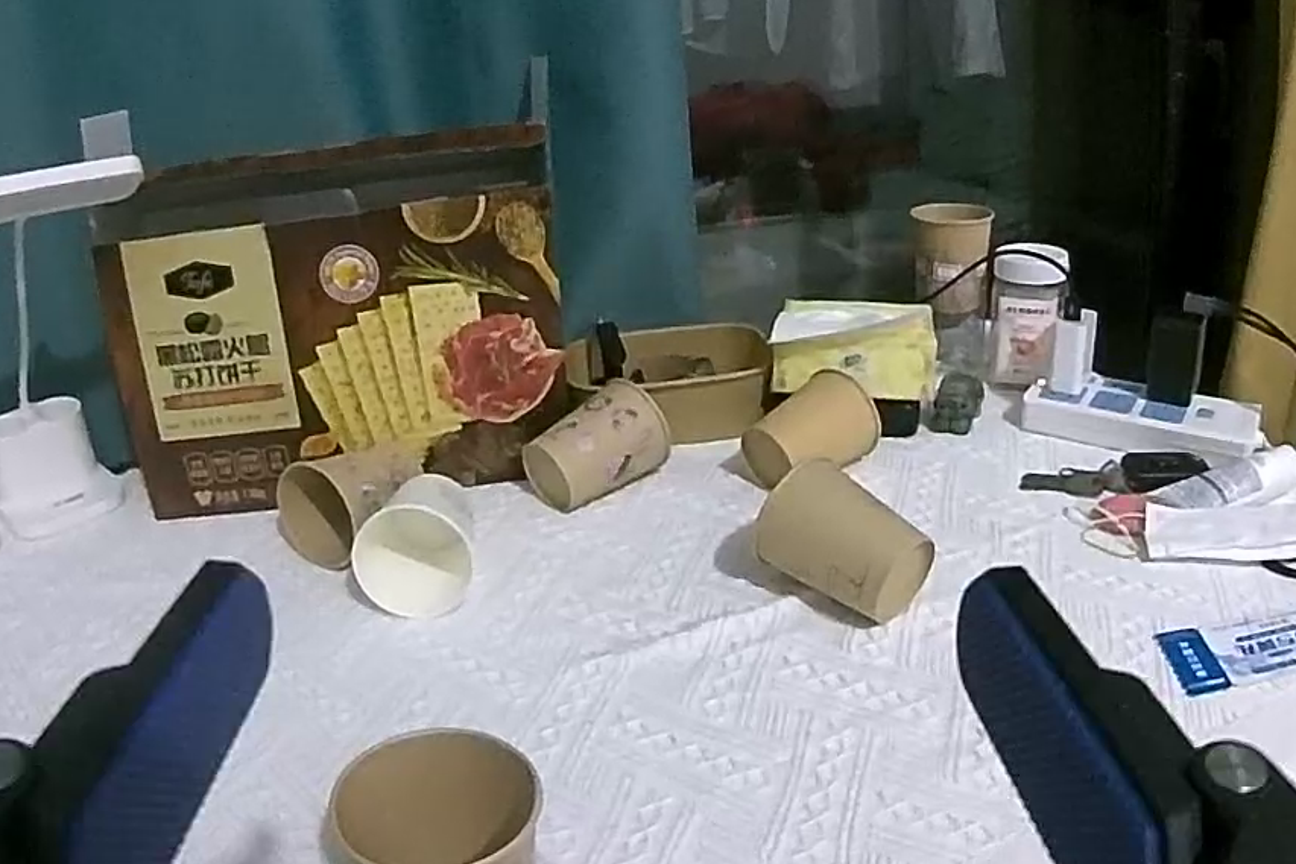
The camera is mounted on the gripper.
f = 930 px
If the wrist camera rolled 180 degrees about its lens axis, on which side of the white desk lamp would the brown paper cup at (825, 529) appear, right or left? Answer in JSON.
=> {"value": "left"}
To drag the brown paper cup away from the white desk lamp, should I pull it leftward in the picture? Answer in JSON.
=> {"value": "no"}
